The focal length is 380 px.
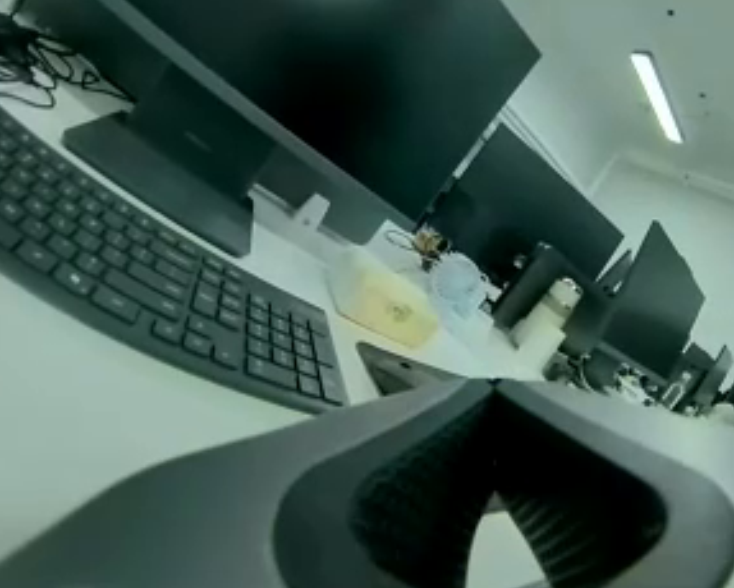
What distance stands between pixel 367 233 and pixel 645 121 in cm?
452.0

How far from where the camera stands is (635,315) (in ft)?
2.503

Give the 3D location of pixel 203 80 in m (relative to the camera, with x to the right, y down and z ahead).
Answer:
(-0.172, -0.196, 0.347)

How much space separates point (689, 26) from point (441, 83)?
334.1cm

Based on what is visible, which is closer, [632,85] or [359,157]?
[359,157]

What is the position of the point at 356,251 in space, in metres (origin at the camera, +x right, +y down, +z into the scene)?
(-0.014, -0.052, 0.497)

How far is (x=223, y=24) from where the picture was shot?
0.324 m

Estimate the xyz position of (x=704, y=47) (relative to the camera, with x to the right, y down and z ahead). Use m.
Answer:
(2.685, -1.931, 1.891)

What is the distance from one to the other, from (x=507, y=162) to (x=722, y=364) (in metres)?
1.699

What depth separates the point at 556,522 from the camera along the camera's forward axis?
0.274 feet

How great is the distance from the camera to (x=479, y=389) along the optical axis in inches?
4.07

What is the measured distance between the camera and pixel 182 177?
42.4 centimetres

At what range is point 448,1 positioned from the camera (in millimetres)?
357

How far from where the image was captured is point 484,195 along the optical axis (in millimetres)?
990

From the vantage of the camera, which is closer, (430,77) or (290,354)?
(290,354)

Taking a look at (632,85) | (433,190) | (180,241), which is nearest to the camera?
(180,241)

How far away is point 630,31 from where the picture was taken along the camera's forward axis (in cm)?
234.7

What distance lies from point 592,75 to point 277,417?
14.878ft

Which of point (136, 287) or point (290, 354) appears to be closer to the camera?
point (136, 287)

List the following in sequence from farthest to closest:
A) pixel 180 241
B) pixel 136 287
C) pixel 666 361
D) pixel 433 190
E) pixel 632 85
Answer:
pixel 632 85 > pixel 666 361 > pixel 433 190 > pixel 180 241 > pixel 136 287

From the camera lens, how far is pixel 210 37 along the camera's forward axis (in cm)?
32.7

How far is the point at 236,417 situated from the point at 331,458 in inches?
7.03

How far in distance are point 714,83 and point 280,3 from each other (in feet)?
12.717
